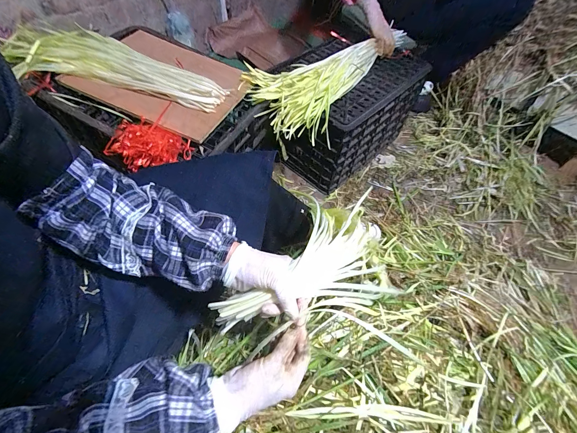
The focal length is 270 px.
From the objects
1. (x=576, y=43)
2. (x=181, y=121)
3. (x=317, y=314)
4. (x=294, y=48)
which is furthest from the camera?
(x=294, y=48)

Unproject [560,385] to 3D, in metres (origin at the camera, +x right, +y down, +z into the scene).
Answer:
(0.548, 0.339, 0.541)

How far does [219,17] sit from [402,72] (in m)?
0.900

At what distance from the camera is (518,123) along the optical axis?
98.3 centimetres

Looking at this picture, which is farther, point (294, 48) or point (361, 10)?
point (294, 48)

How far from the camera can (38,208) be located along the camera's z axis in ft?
0.967

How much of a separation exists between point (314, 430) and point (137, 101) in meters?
0.750

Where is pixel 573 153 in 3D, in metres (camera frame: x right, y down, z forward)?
(1.040, -0.231, 0.982)

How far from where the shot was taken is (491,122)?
101.1 centimetres

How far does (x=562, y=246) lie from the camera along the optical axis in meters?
0.848

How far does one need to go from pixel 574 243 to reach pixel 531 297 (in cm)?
33.6

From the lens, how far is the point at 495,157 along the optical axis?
971 mm

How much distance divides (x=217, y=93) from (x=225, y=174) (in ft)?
1.038

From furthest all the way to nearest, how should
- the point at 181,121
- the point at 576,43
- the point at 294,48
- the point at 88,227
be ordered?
the point at 294,48 → the point at 576,43 → the point at 181,121 → the point at 88,227

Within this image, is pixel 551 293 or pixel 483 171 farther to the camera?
pixel 483 171

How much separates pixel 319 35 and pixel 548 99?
1.220 meters

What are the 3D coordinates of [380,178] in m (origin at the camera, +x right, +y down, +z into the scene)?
(0.329, -0.134, 0.957)

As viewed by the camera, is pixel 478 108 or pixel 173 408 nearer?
pixel 173 408

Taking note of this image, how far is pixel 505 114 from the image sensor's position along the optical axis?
1.007 meters

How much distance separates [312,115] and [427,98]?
756 mm

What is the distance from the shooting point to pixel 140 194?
13.92 inches

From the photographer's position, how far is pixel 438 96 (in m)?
1.160

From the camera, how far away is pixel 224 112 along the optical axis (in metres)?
0.629
